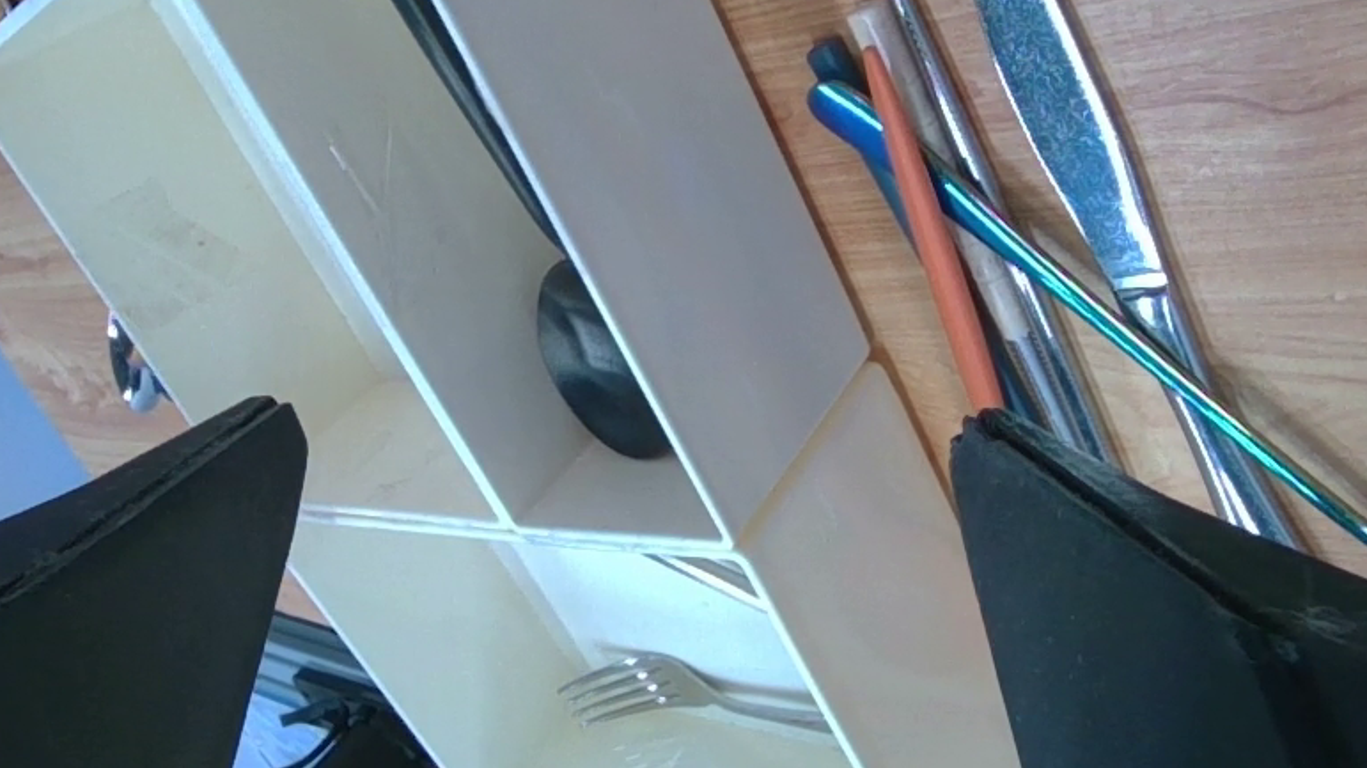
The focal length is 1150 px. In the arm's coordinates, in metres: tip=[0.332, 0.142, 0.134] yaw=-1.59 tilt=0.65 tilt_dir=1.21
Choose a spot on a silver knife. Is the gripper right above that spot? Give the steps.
Silver knife: pixel (1054, 87)
Spot straight below the gripper: (976, 58)
Offset right in the picture ≈ 0.016 m
Offset up in the picture ≈ 0.000 m
Picture right, in the arm's axes = (cos(yaw), sin(yaw)) = (cos(-1.59), sin(-1.59)) = (-0.019, -1.000)
Picture up, in the arm's axes = (-sin(yaw), cos(yaw)) = (1.000, -0.019)
Move = offset right × picture right + offset up × picture up = 0.016 × (-0.019, -1.000) + 0.000 × (1.000, -0.019) = (0.000, -0.016) m
New position = tip + move = (0.332, 0.142) + (0.000, -0.016) = (0.332, 0.126) m
Distance to move = √(0.000² + (-0.016)²) = 0.016 m
Lined up (within 0.02 m)? 0.016 < 0.02, so yes
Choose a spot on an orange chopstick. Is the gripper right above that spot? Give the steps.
Orange chopstick: pixel (935, 247)
Spot straight below the gripper: (976, 58)
Offset right in the picture ≈ 0.003 m
Offset up in the picture ≈ -0.036 m
Picture right, in the arm's axes = (cos(yaw), sin(yaw)) = (cos(-1.59), sin(-1.59)) = (-0.019, -1.000)
Picture up, in the arm's axes = (-sin(yaw), cos(yaw)) = (1.000, -0.019)
Move = offset right × picture right + offset up × picture up = 0.003 × (-0.019, -1.000) + (-0.036) × (1.000, -0.019) = (-0.036, -0.002) m
New position = tip + move = (0.332, 0.142) + (-0.036, -0.002) = (0.296, 0.140) m
Distance to move = √((-0.036)² + (-0.002)²) = 0.036 m
Lined up (within 0.02 m)? 0.036 ≥ 0.02, so no
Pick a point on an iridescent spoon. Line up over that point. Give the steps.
Iridescent spoon: pixel (848, 109)
Spot straight below the gripper: (976, 58)
Offset right in the picture ≈ -0.022 m
Offset up in the picture ≈ -0.013 m
Picture right, in the arm's axes = (cos(yaw), sin(yaw)) = (cos(-1.59), sin(-1.59)) = (-0.019, -1.000)
Picture up, in the arm's axes = (-sin(yaw), cos(yaw)) = (1.000, -0.019)
Move = offset right × picture right + offset up × picture up = -0.022 × (-0.019, -1.000) + (-0.013) × (1.000, -0.019) = (-0.013, 0.022) m
New position = tip + move = (0.332, 0.142) + (-0.013, 0.022) = (0.319, 0.164) m
Distance to move = √((-0.013)² + 0.022²) = 0.026 m
Lined up before the move (within 0.02 m)? 0.026 ≥ 0.02, so no
